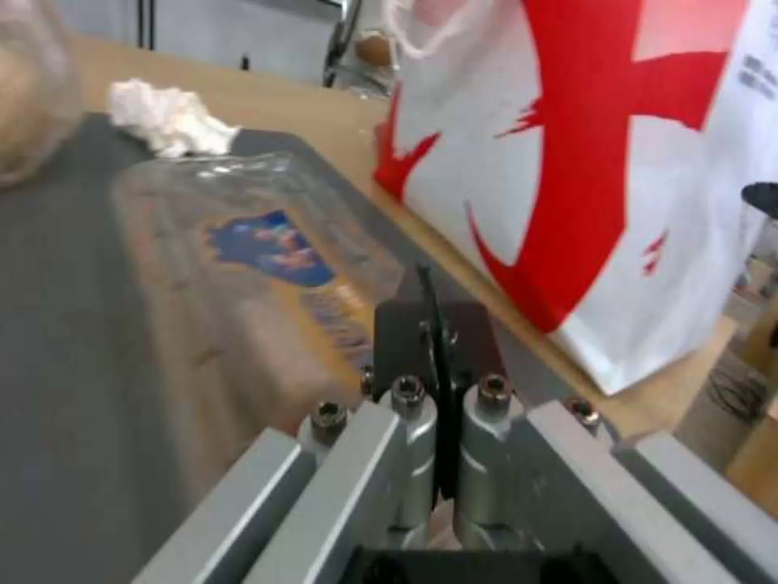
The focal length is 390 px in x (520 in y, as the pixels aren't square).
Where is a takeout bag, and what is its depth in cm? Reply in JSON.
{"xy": [579, 140], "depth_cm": 22.0}
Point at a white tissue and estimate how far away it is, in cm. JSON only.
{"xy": [168, 118], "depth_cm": 28.1}
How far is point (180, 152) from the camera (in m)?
0.29
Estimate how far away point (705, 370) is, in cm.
32.6
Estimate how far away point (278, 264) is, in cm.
23.7
